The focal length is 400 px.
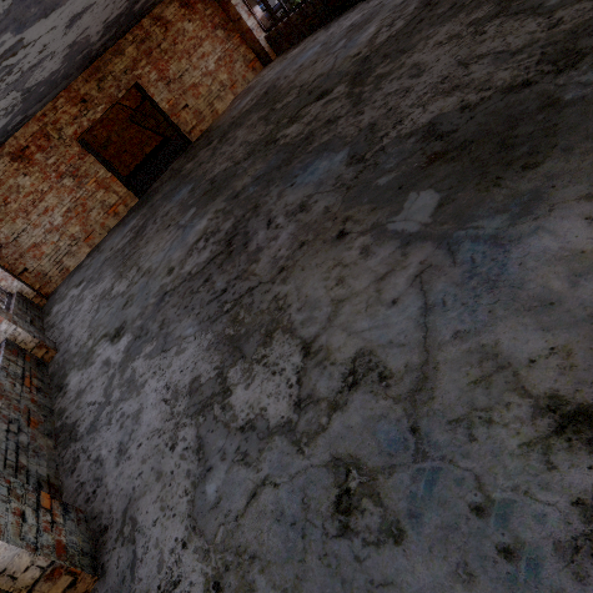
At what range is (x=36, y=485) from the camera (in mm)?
3024

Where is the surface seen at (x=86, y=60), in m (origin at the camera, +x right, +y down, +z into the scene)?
(-5.05, -5.69, 8.79)

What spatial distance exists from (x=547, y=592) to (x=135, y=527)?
2.10 meters

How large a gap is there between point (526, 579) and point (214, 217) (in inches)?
191

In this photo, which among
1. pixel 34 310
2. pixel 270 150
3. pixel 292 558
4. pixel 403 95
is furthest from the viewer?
pixel 34 310

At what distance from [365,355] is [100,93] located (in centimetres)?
1113

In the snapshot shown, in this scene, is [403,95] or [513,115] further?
[403,95]

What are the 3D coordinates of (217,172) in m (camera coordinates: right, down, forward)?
(-1.43, -2.25, 6.95)

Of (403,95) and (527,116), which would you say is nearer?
(527,116)

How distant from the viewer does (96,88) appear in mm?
9806

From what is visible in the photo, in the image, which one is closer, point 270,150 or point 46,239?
point 270,150

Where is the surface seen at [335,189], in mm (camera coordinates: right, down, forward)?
(341, -995, 3634)

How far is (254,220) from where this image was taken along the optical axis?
14.4 ft

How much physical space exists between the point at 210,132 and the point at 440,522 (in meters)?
10.9

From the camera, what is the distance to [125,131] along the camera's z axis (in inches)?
720

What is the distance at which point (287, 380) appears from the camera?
2418mm

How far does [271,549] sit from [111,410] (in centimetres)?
237

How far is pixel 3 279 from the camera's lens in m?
8.93

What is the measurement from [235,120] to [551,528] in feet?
31.9

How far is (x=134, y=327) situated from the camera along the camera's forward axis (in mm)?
4567

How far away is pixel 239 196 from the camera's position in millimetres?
5278

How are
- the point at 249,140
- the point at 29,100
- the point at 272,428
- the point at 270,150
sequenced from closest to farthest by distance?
the point at 272,428 < the point at 270,150 < the point at 249,140 < the point at 29,100

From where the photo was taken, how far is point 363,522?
65.1 inches
